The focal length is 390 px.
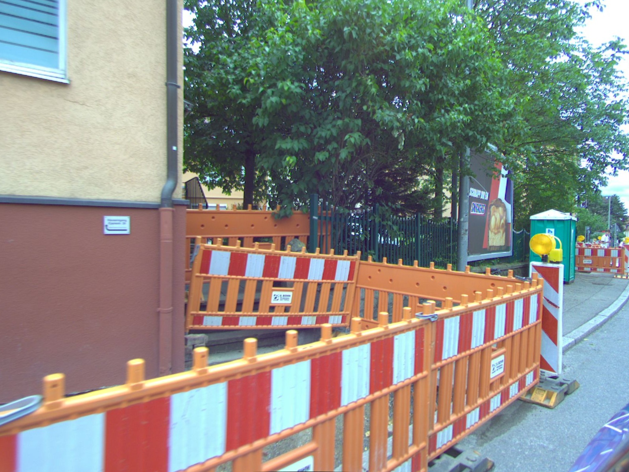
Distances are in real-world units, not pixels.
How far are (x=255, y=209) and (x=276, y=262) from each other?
89 centimetres

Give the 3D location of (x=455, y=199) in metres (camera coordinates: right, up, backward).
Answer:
(3.49, 0.87, -9.80)

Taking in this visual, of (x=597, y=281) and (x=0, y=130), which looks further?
(x=597, y=281)

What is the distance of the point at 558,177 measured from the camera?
43.4 ft

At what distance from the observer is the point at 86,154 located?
335 cm

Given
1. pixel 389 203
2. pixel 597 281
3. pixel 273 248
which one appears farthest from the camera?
pixel 597 281

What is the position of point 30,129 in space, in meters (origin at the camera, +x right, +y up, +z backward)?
(-2.33, 0.84, -3.12)

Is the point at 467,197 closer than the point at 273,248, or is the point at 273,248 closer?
the point at 273,248

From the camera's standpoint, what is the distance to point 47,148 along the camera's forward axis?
3.20m

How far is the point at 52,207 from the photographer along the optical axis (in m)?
3.12

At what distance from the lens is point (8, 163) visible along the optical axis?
3.07m

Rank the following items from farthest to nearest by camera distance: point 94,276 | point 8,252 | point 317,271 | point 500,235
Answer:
point 500,235
point 317,271
point 94,276
point 8,252

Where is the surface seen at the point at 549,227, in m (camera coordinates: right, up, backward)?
(7.24, 0.25, -12.26)

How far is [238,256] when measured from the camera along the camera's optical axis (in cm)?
423

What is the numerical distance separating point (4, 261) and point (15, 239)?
0.18m

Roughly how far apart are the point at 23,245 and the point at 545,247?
13.3 m

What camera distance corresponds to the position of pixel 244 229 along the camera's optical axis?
4972 millimetres

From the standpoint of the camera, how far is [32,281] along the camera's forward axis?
3.08 m

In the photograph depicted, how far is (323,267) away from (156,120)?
2.44 meters

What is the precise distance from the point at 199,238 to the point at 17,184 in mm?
1587

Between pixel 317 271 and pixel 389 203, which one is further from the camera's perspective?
pixel 389 203

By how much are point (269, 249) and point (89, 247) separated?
2.30m

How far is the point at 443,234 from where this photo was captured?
28.3 feet
